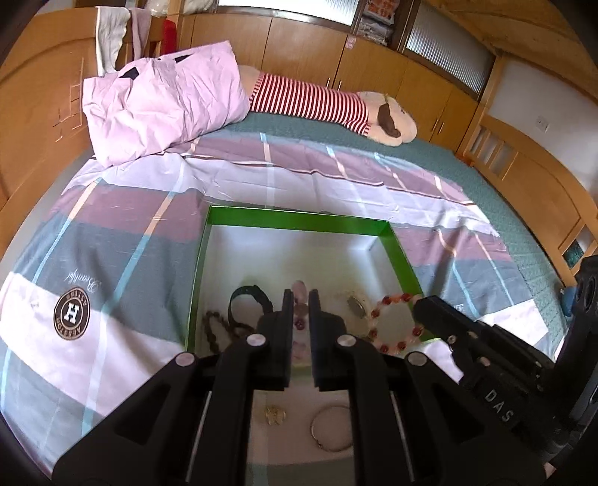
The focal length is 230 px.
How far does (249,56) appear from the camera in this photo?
0.845 metres

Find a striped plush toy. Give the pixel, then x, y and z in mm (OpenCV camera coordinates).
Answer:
[329,105], at (132, -572, 869)

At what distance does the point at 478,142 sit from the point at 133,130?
188.2 centimetres

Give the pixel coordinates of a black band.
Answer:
[249, 303]

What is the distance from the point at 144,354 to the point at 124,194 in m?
0.328

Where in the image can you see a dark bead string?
[215,329]

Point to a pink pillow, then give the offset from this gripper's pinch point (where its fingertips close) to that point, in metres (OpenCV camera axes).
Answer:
[165, 101], offset (-0.337, -0.379, 0.301)

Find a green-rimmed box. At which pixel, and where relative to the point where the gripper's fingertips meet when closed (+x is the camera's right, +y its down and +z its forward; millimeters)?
[299, 219], offset (1, -61, 195)

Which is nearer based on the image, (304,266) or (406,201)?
(304,266)

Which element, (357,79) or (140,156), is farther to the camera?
(357,79)

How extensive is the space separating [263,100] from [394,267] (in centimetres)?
81.9

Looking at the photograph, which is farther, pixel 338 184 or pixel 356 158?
pixel 356 158

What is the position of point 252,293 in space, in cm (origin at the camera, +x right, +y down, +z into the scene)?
(-5.9, 7.1, 28.3)

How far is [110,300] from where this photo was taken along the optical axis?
0.221m

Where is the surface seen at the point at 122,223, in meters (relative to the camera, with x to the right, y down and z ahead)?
(-0.308, -0.025, 0.316)

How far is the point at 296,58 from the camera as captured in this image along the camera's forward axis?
0.882m

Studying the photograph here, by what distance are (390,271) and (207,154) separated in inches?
19.22

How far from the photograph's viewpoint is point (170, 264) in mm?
294

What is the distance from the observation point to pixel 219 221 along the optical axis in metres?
0.309

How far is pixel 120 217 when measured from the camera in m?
0.324

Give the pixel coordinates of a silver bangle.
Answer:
(333, 428)

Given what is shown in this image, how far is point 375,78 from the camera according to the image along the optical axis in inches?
38.53

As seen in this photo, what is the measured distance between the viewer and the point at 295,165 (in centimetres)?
56.6
